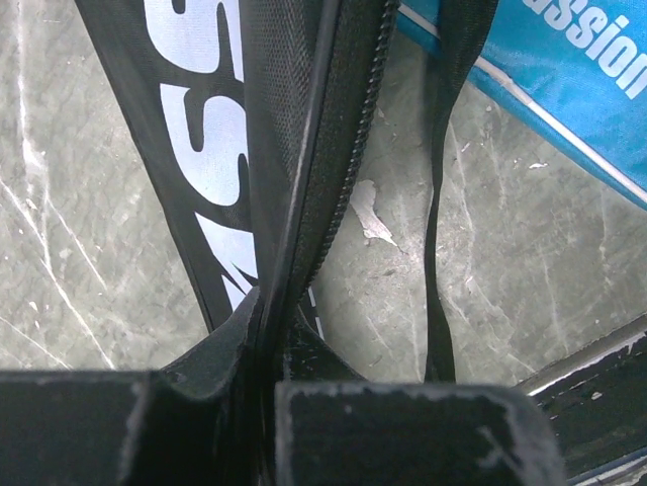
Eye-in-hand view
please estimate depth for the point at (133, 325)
25.3 cm
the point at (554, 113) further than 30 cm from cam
No
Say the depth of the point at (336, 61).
9.1 cm
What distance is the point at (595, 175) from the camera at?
18.3 cm
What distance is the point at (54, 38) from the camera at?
20.1 cm
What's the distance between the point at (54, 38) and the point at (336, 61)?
18.3 cm
